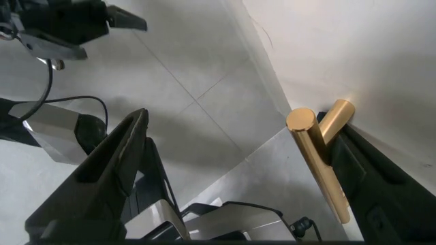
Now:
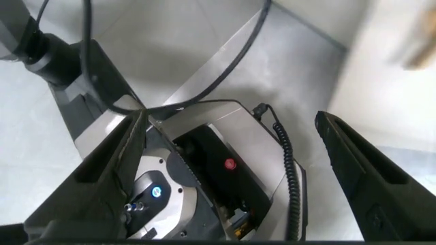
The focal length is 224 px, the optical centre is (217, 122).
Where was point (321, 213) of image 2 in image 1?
out of view
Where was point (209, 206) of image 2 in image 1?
out of view
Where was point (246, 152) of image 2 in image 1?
out of view
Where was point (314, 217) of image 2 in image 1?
out of view
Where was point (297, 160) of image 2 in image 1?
out of view
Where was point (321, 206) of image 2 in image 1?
out of view
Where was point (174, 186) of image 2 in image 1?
out of view
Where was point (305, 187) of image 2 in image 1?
out of view
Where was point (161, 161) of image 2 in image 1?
out of view
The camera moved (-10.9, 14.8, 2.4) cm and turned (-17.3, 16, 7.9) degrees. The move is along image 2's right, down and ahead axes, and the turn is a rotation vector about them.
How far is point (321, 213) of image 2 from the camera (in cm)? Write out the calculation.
Match in image 1: out of view, so can't triangulate
Depth by eye ≈ 63.9 cm
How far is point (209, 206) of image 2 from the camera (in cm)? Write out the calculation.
Match in image 1: out of view, so can't triangulate
Depth by eye ≈ 47.4 cm
